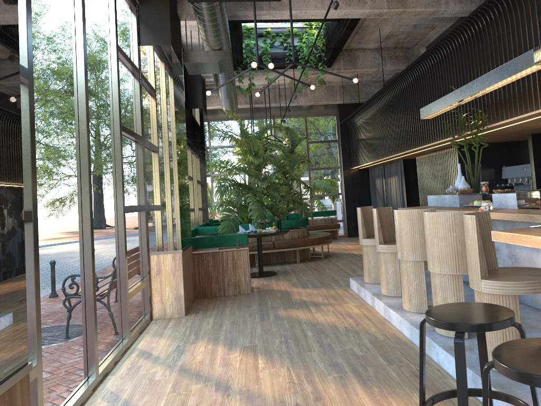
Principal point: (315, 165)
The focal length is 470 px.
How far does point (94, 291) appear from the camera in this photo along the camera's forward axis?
3.60 metres

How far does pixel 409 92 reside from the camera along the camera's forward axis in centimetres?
895

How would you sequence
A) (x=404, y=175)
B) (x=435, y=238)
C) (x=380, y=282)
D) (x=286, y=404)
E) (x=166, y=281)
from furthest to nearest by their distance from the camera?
(x=404, y=175)
(x=380, y=282)
(x=166, y=281)
(x=435, y=238)
(x=286, y=404)

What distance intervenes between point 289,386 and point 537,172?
5480 millimetres

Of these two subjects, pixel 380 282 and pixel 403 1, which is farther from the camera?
pixel 403 1

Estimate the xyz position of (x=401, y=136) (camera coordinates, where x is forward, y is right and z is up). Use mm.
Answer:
(9494, 1751, 583)

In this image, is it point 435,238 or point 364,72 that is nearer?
point 435,238

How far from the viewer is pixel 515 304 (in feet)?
9.32

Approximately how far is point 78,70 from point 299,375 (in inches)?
113

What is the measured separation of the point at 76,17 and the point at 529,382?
386 cm

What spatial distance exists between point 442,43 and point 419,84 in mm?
1268

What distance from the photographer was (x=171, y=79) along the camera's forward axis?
225 inches

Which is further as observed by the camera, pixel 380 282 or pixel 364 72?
pixel 364 72

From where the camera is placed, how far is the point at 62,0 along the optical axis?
3.44m

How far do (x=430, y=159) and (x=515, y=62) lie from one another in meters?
5.09

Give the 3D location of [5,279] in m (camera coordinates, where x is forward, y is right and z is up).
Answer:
(1.59, -1.05, -0.38)

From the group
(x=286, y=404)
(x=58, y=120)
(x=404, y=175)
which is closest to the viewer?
(x=286, y=404)

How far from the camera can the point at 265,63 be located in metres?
9.38

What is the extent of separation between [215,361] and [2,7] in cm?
312

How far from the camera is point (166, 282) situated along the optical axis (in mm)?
5540

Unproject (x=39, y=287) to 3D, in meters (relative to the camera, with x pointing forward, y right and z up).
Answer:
(2.67, -1.57, -0.69)

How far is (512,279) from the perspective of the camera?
287 cm

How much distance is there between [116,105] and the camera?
461 cm
